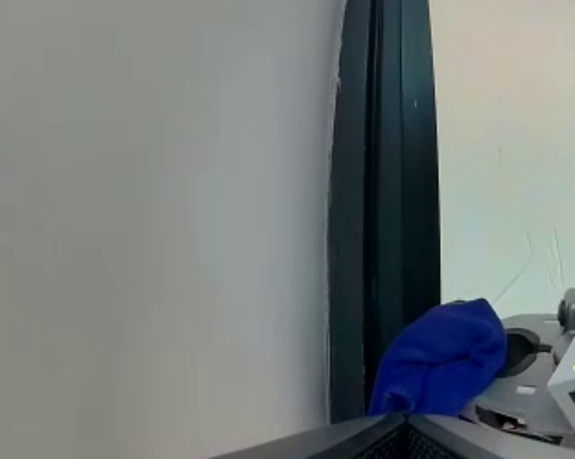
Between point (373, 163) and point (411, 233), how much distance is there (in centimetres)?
7.2

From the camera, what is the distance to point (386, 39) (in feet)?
0.874

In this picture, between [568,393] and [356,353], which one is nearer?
[568,393]

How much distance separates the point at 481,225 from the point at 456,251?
4.6 centimetres

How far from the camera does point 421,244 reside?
214mm

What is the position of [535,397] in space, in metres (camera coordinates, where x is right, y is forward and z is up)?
(0.126, 0.089, -0.088)

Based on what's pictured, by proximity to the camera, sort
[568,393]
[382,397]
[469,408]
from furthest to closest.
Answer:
[382,397] → [469,408] → [568,393]

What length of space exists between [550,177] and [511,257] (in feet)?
0.405

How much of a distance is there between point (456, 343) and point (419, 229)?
0.347 feet

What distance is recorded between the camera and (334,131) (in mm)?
254

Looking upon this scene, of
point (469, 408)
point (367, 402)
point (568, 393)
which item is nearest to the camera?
point (568, 393)

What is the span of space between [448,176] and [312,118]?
179mm

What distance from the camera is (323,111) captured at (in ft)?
0.818

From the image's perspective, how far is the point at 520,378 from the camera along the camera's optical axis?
107mm

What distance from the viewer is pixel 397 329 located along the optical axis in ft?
0.685

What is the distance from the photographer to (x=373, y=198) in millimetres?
235

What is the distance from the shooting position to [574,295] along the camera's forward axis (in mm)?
102

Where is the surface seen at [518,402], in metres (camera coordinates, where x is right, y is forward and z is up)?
(0.119, 0.094, -0.093)

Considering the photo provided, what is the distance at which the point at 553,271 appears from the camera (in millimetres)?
227

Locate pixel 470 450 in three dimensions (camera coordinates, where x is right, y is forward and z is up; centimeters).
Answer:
(4.6, 5.0, -6.2)

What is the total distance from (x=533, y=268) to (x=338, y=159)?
26.0 cm

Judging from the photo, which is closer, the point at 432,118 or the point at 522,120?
the point at 432,118
